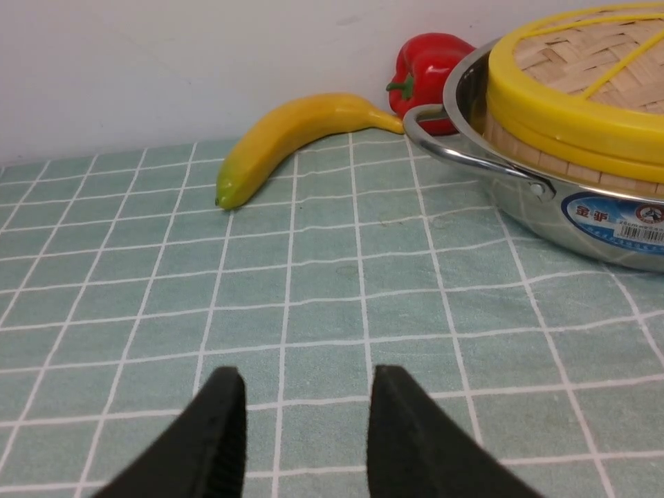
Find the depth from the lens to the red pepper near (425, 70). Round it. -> 19 inches
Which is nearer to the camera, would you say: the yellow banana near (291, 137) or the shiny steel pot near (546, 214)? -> The shiny steel pot
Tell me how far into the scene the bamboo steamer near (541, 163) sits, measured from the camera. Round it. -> 14 inches
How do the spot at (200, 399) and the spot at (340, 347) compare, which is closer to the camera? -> The spot at (200, 399)
